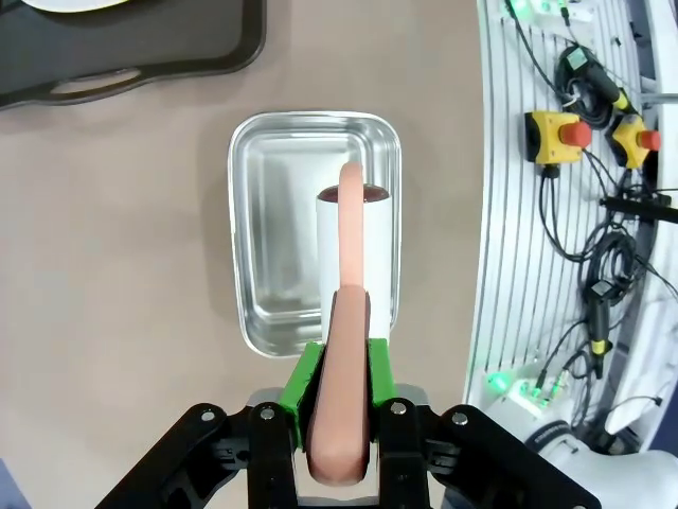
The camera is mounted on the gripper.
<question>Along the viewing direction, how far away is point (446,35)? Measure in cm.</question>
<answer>31.8cm</answer>
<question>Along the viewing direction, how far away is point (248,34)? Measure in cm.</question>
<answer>26.9cm</answer>
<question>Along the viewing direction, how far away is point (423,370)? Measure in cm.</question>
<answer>40.1cm</answer>
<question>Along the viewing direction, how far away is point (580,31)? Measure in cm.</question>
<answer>48.9cm</answer>
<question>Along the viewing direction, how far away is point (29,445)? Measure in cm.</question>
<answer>30.4cm</answer>
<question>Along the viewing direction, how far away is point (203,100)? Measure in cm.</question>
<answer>28.4cm</answer>
